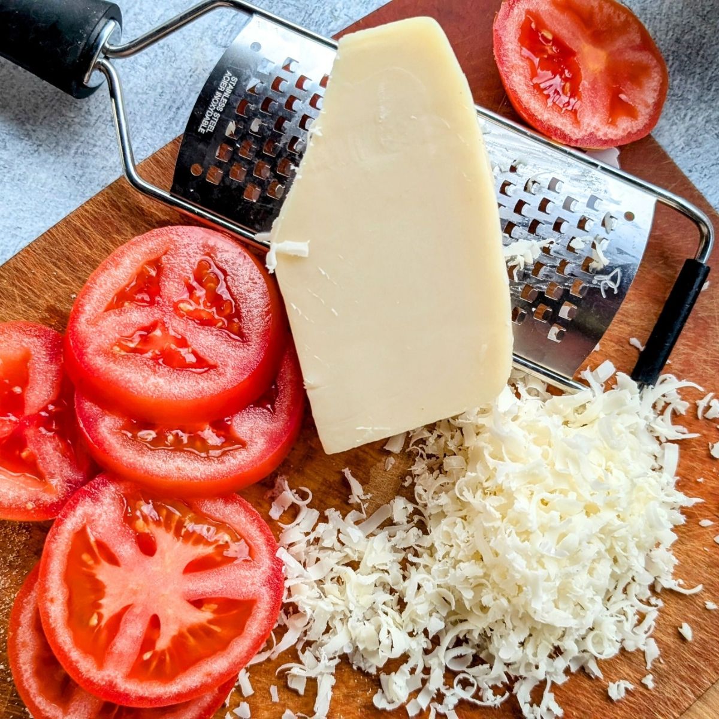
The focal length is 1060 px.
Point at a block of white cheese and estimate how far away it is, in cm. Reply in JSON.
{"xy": [394, 244], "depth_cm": 30.4}
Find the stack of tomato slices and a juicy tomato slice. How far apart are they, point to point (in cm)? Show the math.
Stack of tomato slices: at (184, 365), depth ≈ 31.5 cm
Juicy tomato slice: at (157, 591), depth ≈ 31.3 cm
Gap in the image plane ≈ 6.7 cm
Depth gap = 31.5 - 31.3 = 0.2 cm
Total distance = √(gap in the image plane² + depth gap²) = √(6.7² + 0.2²) = 6.7 cm
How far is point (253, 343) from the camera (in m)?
0.32
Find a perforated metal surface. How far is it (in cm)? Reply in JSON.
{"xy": [532, 184], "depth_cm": 33.0}
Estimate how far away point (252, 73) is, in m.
0.33
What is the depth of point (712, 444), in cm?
34.3
